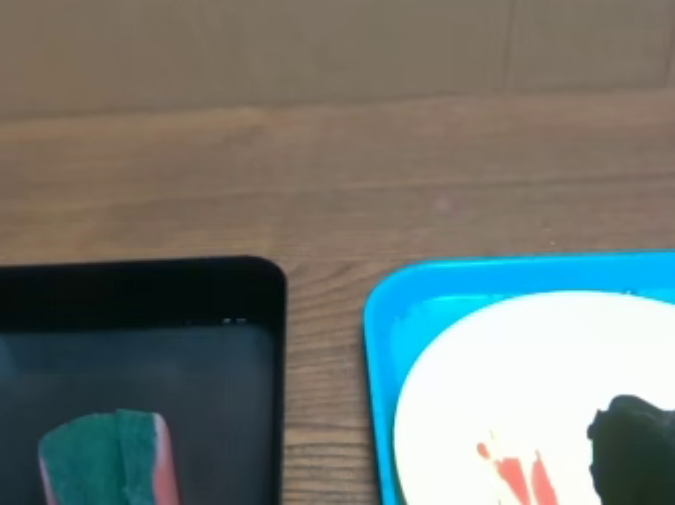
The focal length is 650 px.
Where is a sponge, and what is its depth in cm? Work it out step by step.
Location: (115, 477)
Endpoints: (48, 501), (172, 476)
Size in pixels = √((172 − 48)² + (501 − 476)²) = 126 px
Actual size ≈ 4.6 cm
Distance = focal length × actual size ÷ size in pixels = 650 × 4.6 ÷ 126 = 23.7 cm
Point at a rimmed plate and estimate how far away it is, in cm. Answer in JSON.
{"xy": [579, 383], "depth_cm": 29.5}
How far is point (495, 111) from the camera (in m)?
0.567
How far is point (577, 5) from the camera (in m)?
0.558
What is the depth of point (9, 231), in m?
0.460
